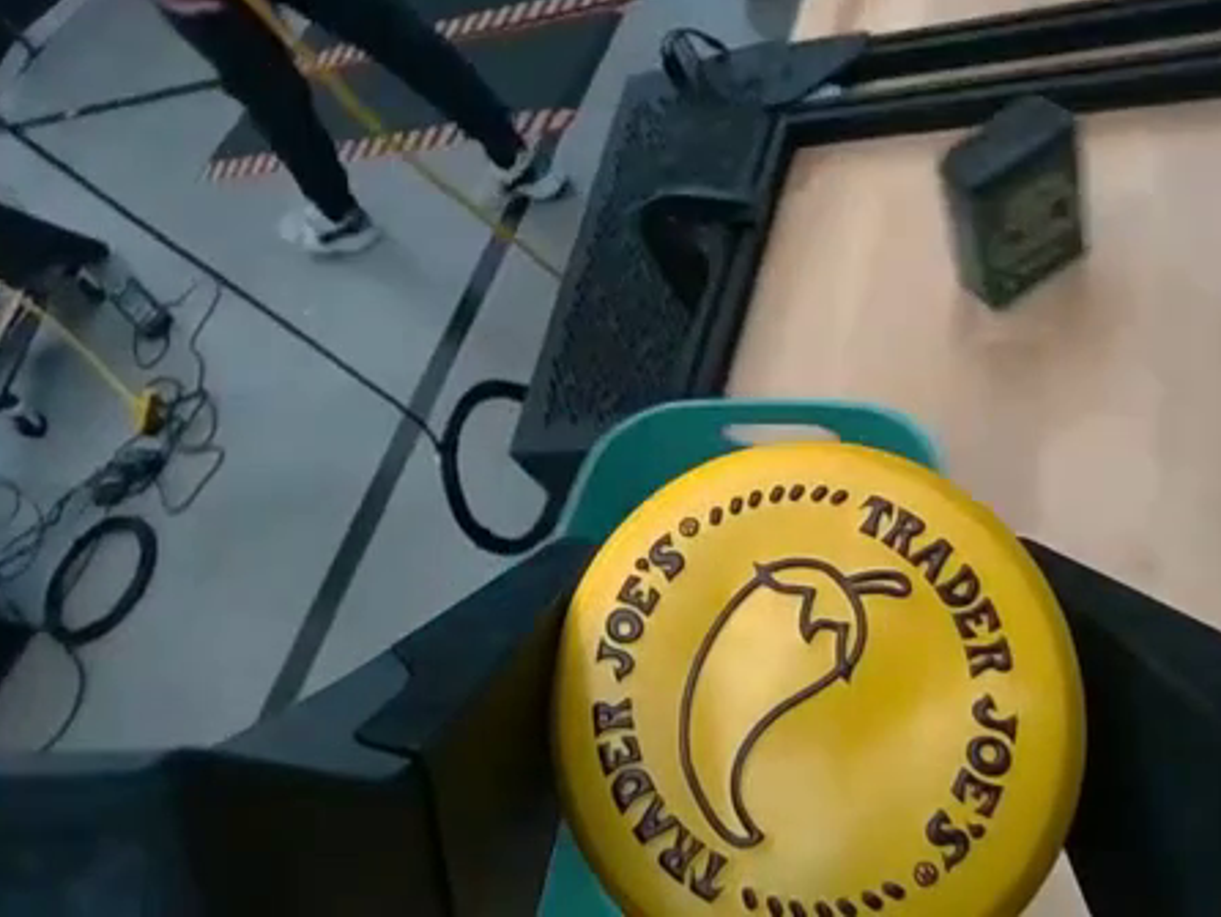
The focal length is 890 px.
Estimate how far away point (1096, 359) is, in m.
0.394
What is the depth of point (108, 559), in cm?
195.4
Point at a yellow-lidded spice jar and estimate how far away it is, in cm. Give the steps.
Pixel: (822, 704)
Endpoints: (557, 658), (1077, 658)
Size in the image = 1077 - 557 = 520 px
Actual size ≈ 4.5 cm
Distance from the camera = focal length × actual size / size in the image = 890 × 4.5 / 520 = 7.7 cm
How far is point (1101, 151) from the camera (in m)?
0.455
